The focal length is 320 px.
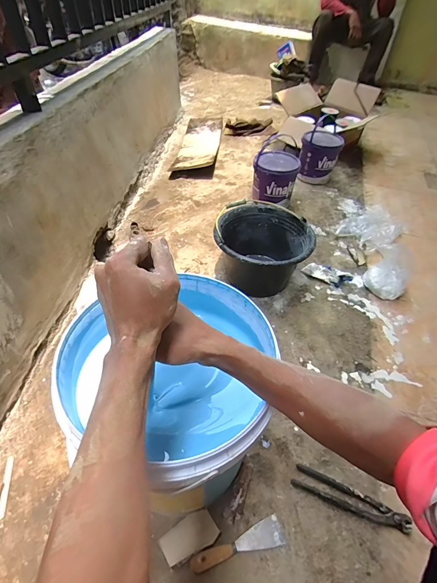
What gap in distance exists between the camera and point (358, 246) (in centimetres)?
121.7

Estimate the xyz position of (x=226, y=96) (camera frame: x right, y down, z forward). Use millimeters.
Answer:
(58, -1470, 2428)

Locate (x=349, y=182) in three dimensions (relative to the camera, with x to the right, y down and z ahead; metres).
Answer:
(0.655, -0.547, 1.613)

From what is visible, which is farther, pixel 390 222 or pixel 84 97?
pixel 390 222

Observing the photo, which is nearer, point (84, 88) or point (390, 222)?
point (84, 88)

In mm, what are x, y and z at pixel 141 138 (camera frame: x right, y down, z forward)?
(-341, -675, 1427)

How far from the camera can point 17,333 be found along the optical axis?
0.737 meters

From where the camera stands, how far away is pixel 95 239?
1.082 meters

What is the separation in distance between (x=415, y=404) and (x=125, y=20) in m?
1.635

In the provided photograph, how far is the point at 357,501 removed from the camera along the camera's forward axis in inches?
25.48

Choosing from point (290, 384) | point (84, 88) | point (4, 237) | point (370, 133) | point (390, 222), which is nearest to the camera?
point (290, 384)

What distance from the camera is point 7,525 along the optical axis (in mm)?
600

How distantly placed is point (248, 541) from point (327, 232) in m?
1.067

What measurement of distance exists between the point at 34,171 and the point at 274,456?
2.761ft

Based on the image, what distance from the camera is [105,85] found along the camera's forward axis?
1065 mm

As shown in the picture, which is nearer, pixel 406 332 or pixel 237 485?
pixel 237 485

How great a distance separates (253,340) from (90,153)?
0.828 metres

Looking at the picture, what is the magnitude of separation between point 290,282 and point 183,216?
1.790ft

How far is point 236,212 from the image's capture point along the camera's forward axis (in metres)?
1.048

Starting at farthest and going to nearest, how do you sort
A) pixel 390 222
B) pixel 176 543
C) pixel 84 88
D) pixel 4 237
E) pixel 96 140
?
pixel 390 222
pixel 96 140
pixel 84 88
pixel 4 237
pixel 176 543

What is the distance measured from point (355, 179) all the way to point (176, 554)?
1679 mm

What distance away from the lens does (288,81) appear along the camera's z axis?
2.284m

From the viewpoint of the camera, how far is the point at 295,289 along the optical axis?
107.3 cm
